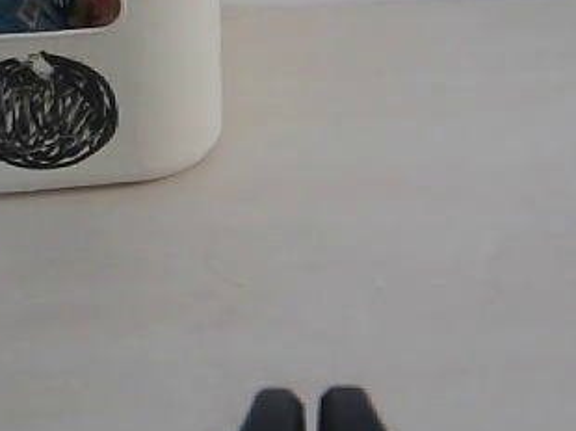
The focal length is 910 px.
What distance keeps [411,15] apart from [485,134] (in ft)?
0.562

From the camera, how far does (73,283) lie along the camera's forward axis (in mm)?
420

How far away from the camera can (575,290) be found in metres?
0.402

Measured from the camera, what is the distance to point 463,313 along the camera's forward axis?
39.3 centimetres

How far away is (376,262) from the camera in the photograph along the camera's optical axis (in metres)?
0.423

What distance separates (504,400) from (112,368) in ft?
0.513

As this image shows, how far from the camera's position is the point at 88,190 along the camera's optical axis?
1.580 feet

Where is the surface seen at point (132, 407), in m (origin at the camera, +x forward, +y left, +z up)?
(0.357, 0.060, -0.074)

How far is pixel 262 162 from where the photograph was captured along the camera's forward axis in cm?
49.8

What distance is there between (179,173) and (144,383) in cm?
15.3

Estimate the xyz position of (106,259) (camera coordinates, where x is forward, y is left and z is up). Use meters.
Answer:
(0.433, 0.085, -0.020)

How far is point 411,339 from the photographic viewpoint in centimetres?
38.2

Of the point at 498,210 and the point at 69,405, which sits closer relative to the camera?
the point at 69,405

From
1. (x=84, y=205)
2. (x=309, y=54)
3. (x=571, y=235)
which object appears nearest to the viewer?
(x=571, y=235)

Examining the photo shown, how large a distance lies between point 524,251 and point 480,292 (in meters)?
0.039

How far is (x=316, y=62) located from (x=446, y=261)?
219 mm

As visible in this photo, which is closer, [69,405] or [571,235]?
[69,405]

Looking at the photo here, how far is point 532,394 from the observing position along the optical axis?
35.4cm

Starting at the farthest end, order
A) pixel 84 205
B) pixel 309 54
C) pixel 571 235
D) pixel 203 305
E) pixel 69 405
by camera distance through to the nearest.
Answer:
pixel 309 54 > pixel 84 205 > pixel 571 235 > pixel 203 305 > pixel 69 405

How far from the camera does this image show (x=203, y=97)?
0.472m

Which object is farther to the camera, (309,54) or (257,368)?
(309,54)

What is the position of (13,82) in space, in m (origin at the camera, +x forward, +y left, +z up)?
(0.431, 0.127, 0.062)

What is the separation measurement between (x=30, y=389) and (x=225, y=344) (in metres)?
0.078
